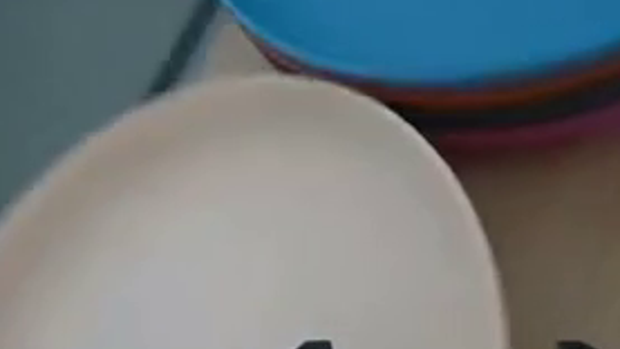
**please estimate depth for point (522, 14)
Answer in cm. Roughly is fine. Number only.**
21

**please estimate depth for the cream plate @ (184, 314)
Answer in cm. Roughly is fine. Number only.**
22

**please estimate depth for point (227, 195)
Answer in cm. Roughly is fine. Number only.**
23

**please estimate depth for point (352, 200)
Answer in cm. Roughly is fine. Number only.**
21

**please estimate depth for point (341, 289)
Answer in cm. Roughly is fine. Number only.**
20

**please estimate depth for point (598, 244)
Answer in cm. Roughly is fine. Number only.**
20

